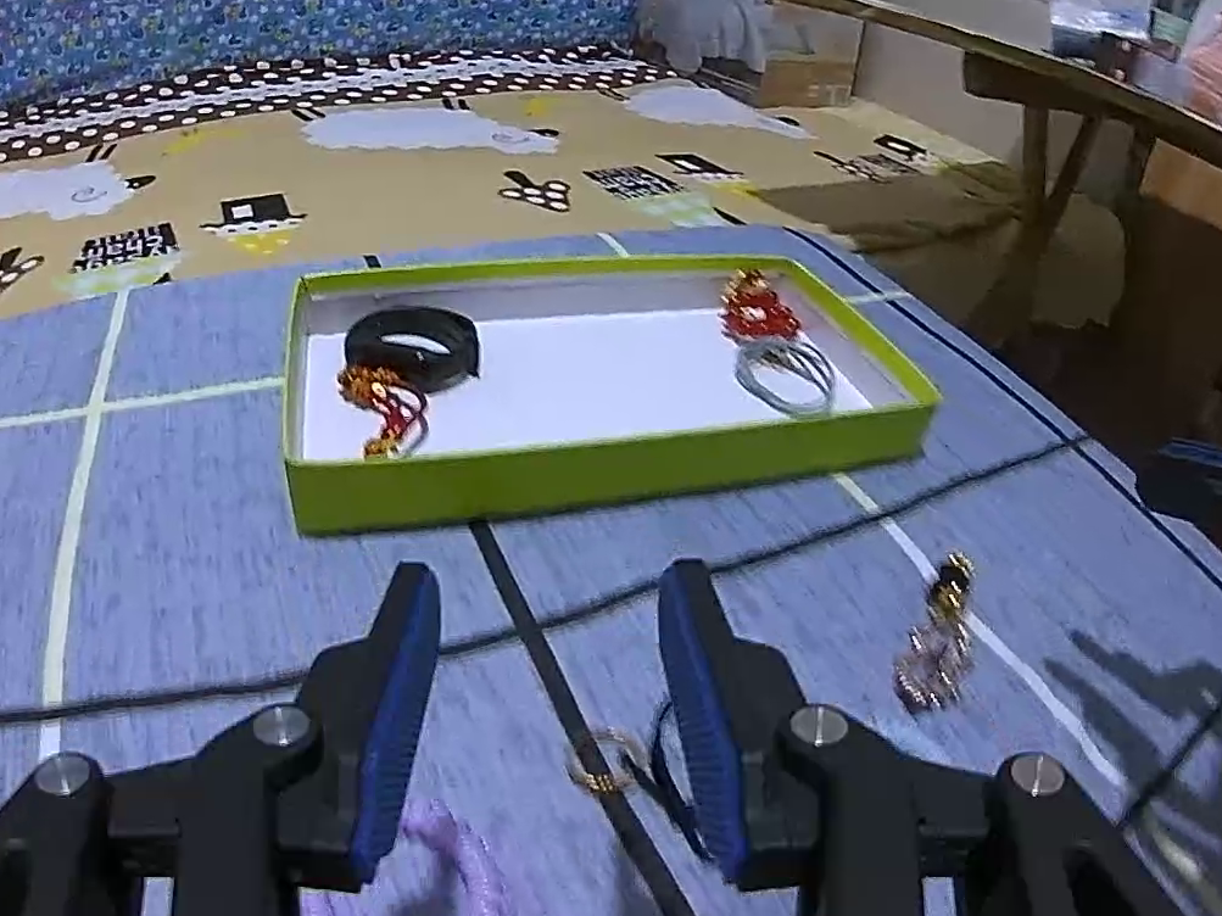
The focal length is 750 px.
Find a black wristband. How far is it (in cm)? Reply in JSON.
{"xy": [369, 340], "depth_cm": 33.5}
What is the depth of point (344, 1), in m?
1.241
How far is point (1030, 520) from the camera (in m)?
0.285
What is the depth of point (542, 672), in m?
0.218
